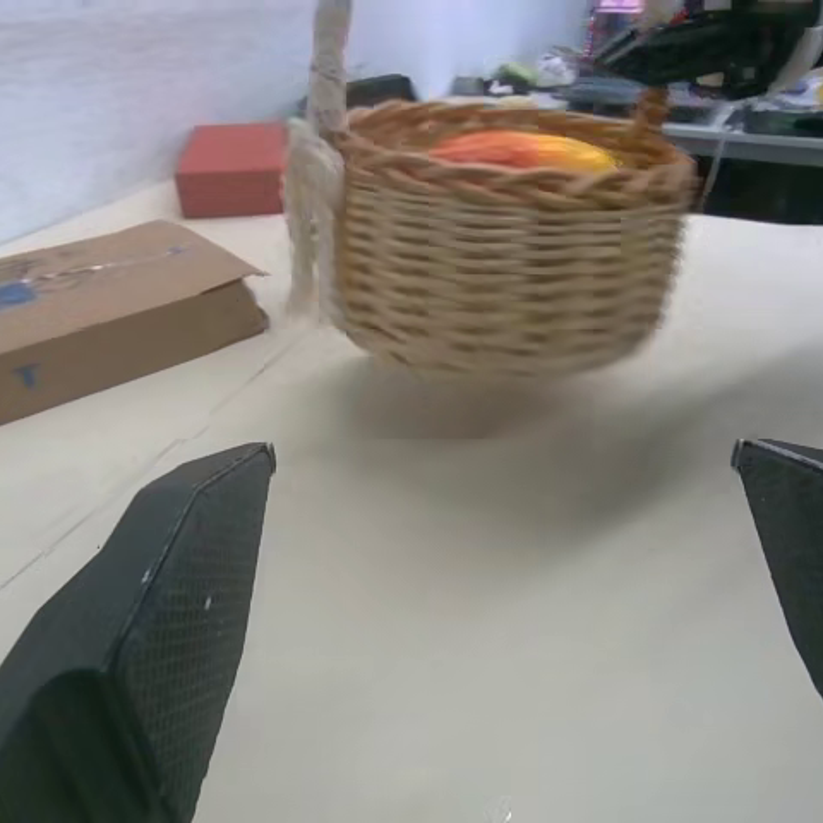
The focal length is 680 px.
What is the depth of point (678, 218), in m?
0.32
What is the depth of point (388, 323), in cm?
32.9
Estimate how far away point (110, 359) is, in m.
0.44
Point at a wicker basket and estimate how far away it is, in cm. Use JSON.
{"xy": [468, 270], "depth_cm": 30.1}
